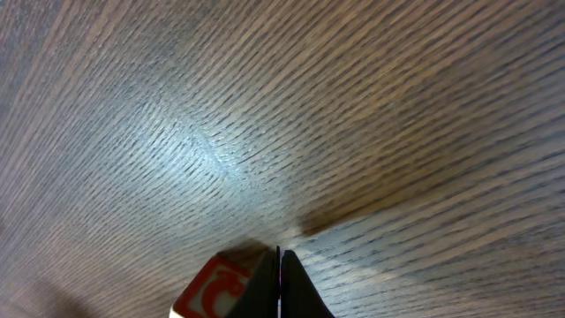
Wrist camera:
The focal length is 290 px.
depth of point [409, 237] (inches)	4
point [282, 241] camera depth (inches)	4
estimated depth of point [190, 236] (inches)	5
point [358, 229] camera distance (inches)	4
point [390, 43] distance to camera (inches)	3
